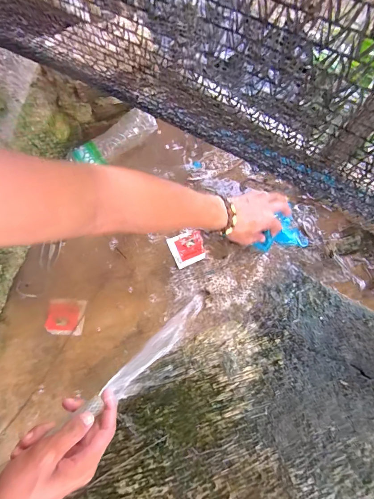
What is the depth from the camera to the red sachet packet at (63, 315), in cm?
56.8
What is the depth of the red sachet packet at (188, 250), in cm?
58.9
